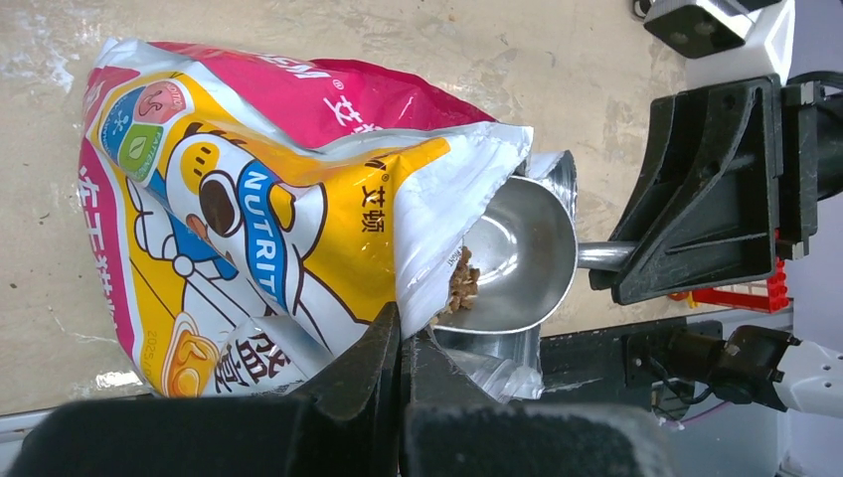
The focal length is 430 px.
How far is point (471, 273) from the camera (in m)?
0.221
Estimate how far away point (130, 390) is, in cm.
34.4
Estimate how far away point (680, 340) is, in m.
0.579
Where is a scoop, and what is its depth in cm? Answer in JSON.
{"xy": [528, 253], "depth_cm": 23.3}
